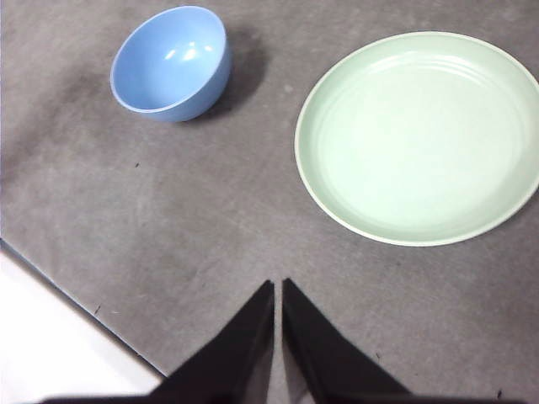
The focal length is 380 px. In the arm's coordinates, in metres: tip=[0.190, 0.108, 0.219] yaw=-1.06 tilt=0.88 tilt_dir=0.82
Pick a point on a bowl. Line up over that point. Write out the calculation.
Bowl: at (172, 61)
Going straight down, the gripper lands at: (363, 347)
Offset right in the image ≈ -0.188 m
Offset up in the image ≈ 0.314 m
Image right, in the arm's axes = (cos(yaw), sin(yaw)) = (cos(-1.06), sin(-1.06)) = (0.489, -0.872)
Image up, in the arm's axes = (-sin(yaw), cos(yaw)) = (0.872, 0.489)
Move = offset right · image right + offset up · image up = -0.188 · (0.489, -0.872) + 0.314 · (0.872, 0.489) = (0.182, 0.317) m
Target = tip + move = (0.190, 0.108) + (0.182, 0.317) = (0.372, 0.425) m
Distance to move = √(0.182² + 0.317²) = 0.366 m
Already lined up (within 0.02 m)? 0.366 ≥ 0.02, so no
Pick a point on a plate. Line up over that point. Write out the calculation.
Plate: at (418, 135)
Going straight down, the gripper lands at: (363, 347)
Offset right in the image ≈ 0.064 m
Offset up in the image ≈ 0.170 m
Image right, in the arm's axes = (cos(yaw), sin(yaw)) = (cos(-1.06), sin(-1.06)) = (0.489, -0.872)
Image up, in the arm's axes = (-sin(yaw), cos(yaw)) = (0.872, 0.489)
Move = offset right · image right + offset up · image up = 0.064 · (0.489, -0.872) + 0.170 · (0.872, 0.489) = (0.180, 0.027) m
Target = tip + move = (0.190, 0.108) + (0.180, 0.027) = (0.370, 0.135) m
Distance to move = √(0.180² + 0.027²) = 0.182 m
Already lined up (within 0.02 m)? 0.182 ≥ 0.02, so no
